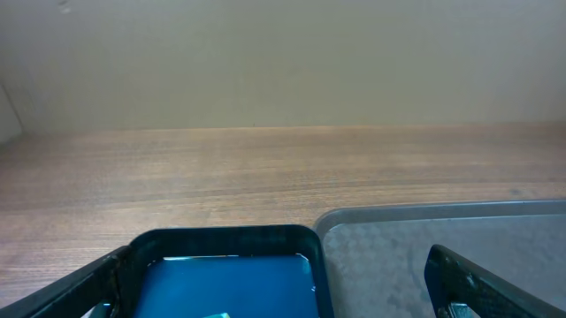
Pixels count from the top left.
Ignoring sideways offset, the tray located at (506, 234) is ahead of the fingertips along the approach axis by 0.19 m.
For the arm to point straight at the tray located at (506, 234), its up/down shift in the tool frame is 0.15 m down.
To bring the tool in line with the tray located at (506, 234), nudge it right.
